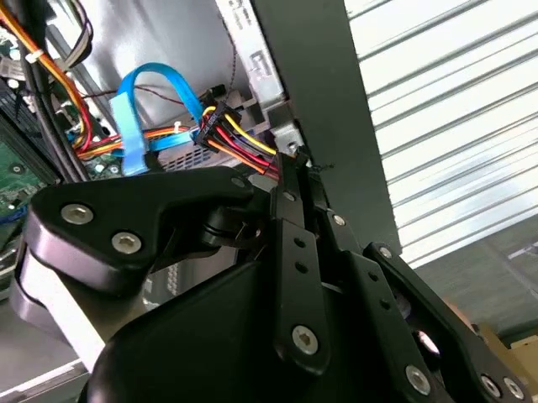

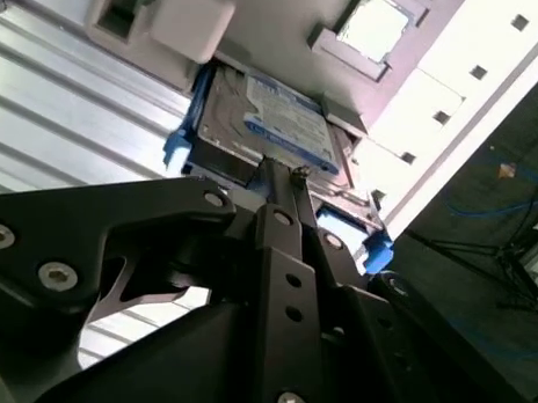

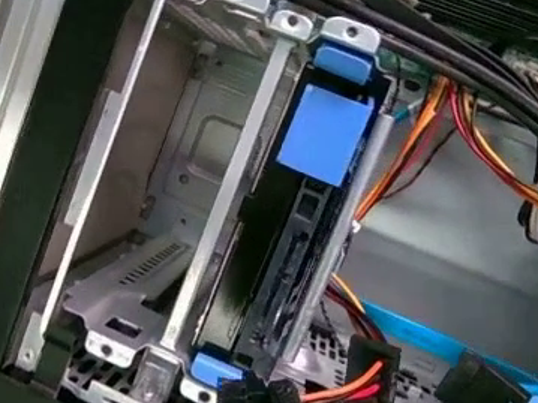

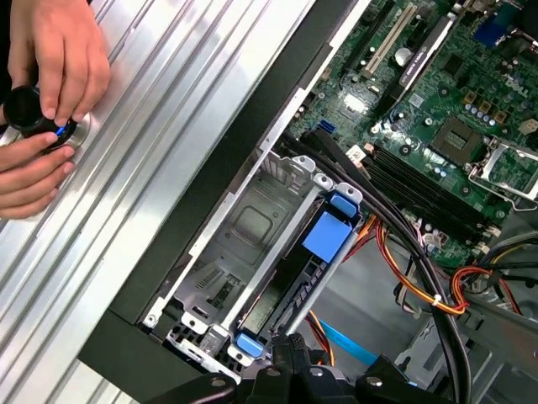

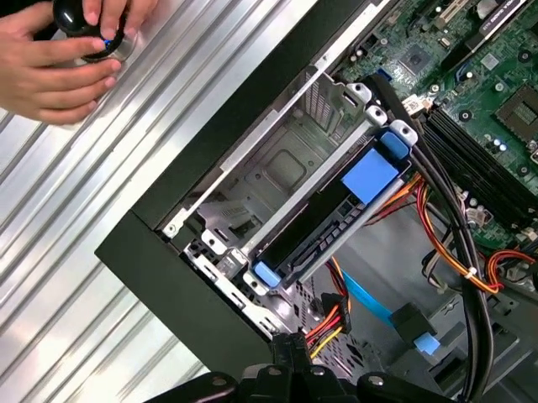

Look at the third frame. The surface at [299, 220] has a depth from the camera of 19.0 cm.
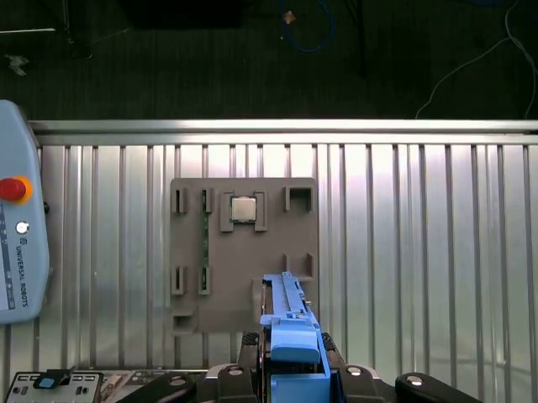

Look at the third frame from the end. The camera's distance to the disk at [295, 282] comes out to 21.1 cm.
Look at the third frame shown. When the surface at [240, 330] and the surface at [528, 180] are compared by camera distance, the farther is the surface at [528, 180].
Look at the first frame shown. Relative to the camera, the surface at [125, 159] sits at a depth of 12.1 cm.
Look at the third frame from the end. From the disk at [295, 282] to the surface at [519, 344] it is 17.5 cm.
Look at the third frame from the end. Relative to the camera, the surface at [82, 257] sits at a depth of 37.1 cm.
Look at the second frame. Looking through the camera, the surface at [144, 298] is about 10.4 cm away.
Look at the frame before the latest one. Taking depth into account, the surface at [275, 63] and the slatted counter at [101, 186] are 28.2 cm apart.
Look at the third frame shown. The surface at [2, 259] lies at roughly 18.0 cm from the camera.
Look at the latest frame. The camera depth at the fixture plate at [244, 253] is 46.6 cm.
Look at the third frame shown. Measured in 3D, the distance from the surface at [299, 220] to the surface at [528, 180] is 19.0 cm.
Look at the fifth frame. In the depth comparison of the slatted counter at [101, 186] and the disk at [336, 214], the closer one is the disk.
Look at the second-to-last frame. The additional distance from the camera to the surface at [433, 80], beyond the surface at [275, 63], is 13.9 cm.
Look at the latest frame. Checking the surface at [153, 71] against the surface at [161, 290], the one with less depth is the surface at [161, 290].
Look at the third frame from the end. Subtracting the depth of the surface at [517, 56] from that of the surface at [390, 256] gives -6.8 cm.
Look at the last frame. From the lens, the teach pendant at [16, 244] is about 43.0 cm away.
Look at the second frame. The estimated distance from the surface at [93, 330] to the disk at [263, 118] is 33.8 cm.
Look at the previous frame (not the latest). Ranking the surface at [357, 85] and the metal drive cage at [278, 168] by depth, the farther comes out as the metal drive cage at [278, 168].
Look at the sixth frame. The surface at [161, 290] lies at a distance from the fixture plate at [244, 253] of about 12.9 cm.
